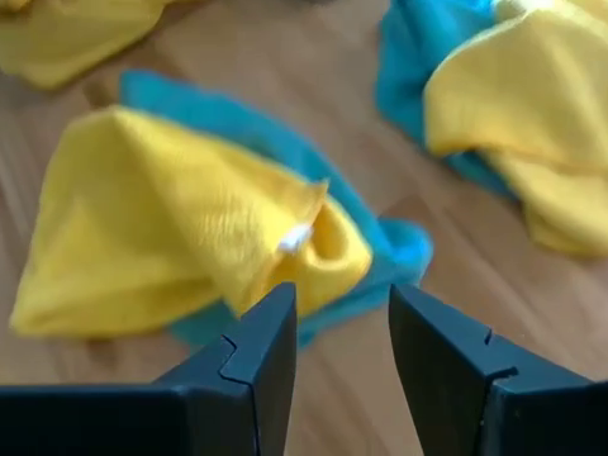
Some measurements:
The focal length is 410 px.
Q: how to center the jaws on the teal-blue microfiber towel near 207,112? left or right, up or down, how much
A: 8.6 cm to the left; 3.0 cm up.
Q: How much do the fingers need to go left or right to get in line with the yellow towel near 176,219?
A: 8.4 cm to the left.
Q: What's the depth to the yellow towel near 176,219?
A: ~22.7 cm.
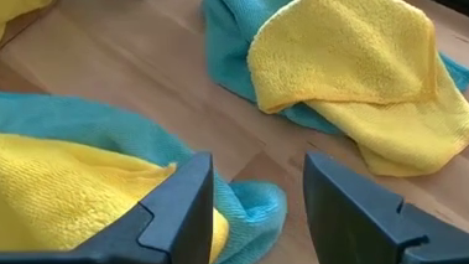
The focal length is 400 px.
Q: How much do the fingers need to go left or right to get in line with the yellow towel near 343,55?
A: 7.7 cm to the right.
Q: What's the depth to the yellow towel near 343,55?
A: ~29.9 cm.
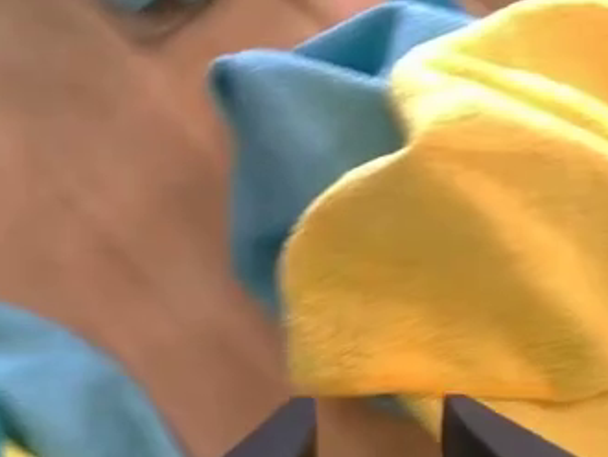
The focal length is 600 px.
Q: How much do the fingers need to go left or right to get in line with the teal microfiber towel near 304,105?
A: 2.1 cm to the left.
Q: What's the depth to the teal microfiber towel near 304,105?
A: ~22.4 cm.
